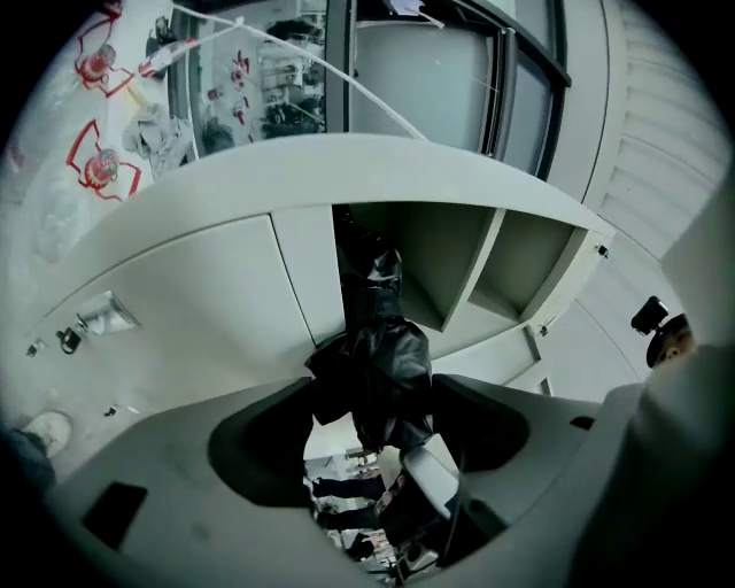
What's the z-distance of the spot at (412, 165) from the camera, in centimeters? 7.2 cm
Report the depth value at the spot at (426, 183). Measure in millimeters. 80 mm
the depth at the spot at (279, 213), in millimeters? 73 mm
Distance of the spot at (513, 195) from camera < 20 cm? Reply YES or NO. YES
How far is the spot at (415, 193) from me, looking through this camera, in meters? 0.082 m
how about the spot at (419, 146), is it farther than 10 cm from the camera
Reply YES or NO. NO
